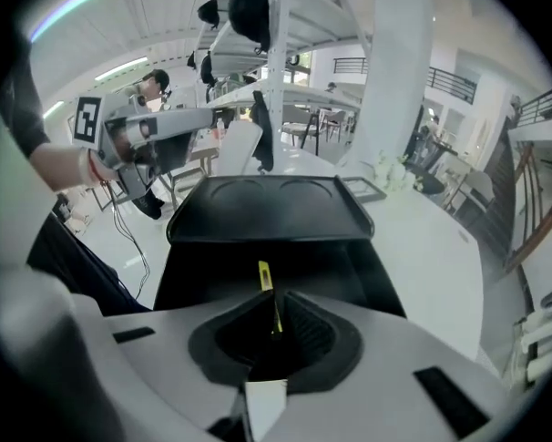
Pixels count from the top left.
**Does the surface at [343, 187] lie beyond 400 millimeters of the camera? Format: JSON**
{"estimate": false}

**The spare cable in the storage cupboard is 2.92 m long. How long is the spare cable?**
2.92 m

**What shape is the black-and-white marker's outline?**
Square

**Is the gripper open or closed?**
Mostly closed, on a thin object

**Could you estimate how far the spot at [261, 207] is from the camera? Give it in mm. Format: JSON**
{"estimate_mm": 181}

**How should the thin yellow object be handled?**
Grip gently, keep it steady

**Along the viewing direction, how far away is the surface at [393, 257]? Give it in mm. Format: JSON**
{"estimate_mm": 201}

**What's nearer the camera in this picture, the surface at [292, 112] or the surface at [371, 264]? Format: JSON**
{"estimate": "surface at [371, 264]"}

